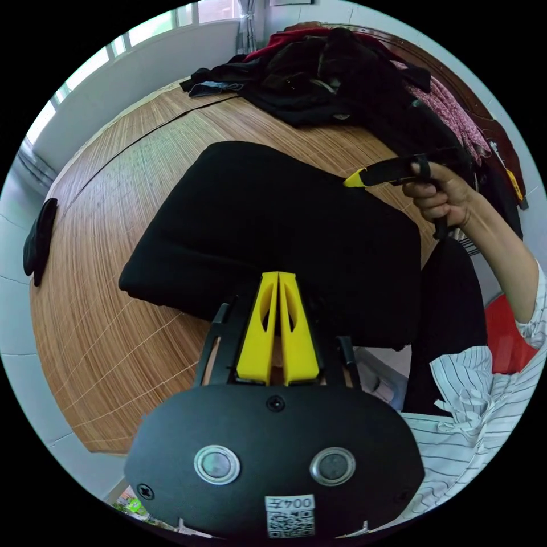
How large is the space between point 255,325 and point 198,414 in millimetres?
50

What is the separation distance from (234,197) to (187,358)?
0.215 meters

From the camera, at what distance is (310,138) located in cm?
28.4

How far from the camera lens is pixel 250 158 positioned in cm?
16.7

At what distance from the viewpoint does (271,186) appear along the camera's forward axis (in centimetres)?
16.3

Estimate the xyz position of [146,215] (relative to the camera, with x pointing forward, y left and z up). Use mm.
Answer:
(225, 241, 117)

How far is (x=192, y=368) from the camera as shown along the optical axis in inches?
7.27

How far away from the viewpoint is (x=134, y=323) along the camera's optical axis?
18.8cm

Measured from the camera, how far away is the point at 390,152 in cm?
30.6

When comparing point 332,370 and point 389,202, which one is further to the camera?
point 389,202

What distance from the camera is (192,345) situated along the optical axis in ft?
0.632

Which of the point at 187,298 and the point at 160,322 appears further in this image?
the point at 160,322

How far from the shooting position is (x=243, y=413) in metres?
0.042

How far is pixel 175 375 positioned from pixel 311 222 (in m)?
0.271

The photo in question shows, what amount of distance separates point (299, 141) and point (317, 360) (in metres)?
0.403

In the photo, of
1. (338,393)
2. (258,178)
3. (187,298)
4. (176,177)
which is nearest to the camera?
(338,393)

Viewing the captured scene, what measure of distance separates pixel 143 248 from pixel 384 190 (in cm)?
42.8

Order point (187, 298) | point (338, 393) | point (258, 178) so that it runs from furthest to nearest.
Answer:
1. point (258, 178)
2. point (187, 298)
3. point (338, 393)

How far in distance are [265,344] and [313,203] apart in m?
0.158

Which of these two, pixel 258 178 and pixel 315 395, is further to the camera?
pixel 258 178

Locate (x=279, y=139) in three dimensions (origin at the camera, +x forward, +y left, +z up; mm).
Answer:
(276, -7, 306)

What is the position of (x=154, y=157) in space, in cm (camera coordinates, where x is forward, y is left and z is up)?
(25.2, 29.4, 29.2)

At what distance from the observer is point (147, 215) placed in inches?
8.87
